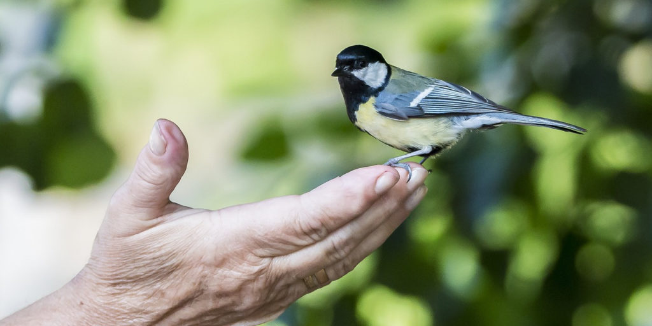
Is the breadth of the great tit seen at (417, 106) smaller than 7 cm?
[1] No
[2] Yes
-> [2] Yes
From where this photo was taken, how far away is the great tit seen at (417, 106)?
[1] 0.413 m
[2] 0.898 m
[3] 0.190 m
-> [1] 0.413 m
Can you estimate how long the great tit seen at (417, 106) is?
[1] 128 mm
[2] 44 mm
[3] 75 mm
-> [1] 128 mm
